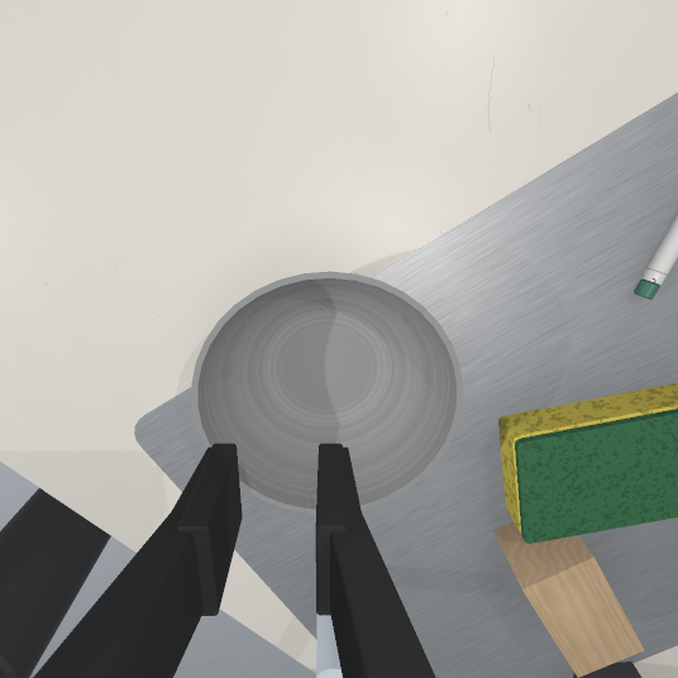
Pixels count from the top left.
Input: From the camera, how far is the sponge located at (597, 463)?
Output: 257 millimetres
Input: Camera-to-block located at (571, 598) range?
Output: 272 millimetres
Input: Depth to the bowl located at (328, 387), please.
Output: 265 millimetres
Input: Of the point at (662, 493) and the point at (305, 190), is the latter farther from the camera?
Output: No
Input: Range to the pen located at (664, 256)?
Output: 240 millimetres
Input: Has the point at (367, 488) got more than 100 millimetres of space between it and the camera?
Output: Yes
Input: Which sits in front relative to the camera, the point at (248, 37) or the point at (297, 468)?
Output: The point at (248, 37)
Input: Depth reading at the point at (364, 332)?
Output: 253 millimetres
